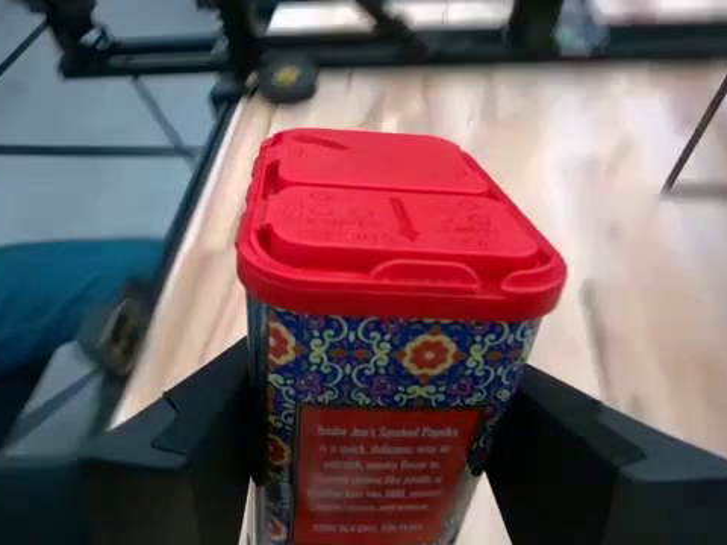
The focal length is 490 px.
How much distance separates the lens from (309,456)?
0.253 feet

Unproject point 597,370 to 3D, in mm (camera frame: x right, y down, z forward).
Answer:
(173, 73, 380)

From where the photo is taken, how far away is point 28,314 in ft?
2.034

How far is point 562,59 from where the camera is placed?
2.056ft

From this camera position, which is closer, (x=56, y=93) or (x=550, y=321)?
(x=550, y=321)

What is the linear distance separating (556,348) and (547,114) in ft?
0.986

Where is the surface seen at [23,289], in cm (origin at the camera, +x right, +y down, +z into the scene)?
(-46.2, 2.4, 62.5)

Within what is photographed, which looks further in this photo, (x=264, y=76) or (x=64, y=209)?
(x=64, y=209)

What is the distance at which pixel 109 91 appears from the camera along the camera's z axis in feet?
7.333

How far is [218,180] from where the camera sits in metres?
0.527

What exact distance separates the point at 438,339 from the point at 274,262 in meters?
0.025

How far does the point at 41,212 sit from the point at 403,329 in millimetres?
2094

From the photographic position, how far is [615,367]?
0.382 m

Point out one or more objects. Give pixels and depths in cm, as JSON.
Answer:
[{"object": "red lid", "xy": [396, 220], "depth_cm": 7.4}]

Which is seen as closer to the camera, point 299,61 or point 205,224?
point 205,224

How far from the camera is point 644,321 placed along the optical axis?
0.404 meters

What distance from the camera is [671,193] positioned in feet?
1.601

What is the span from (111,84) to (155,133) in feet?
1.760
